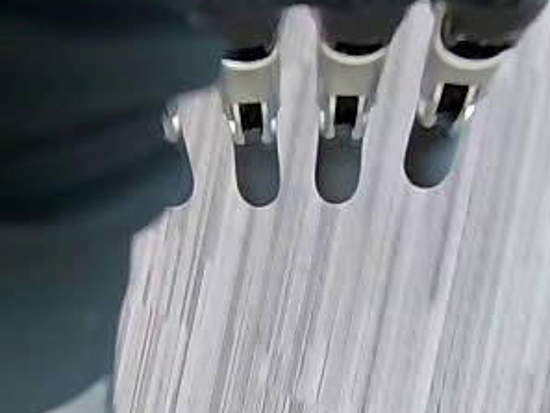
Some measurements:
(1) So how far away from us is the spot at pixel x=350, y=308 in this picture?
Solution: Depth: 32.5 in.
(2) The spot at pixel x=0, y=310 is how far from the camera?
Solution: Close to 2.1 in.
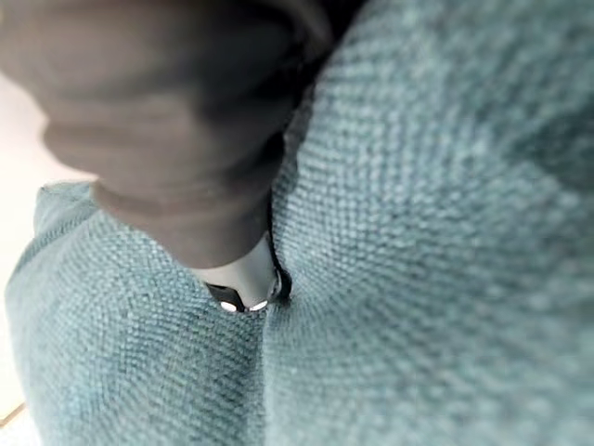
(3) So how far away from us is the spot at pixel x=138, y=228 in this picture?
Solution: Depth: 2.8 in.
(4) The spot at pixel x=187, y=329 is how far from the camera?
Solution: Close to 3.4 in.
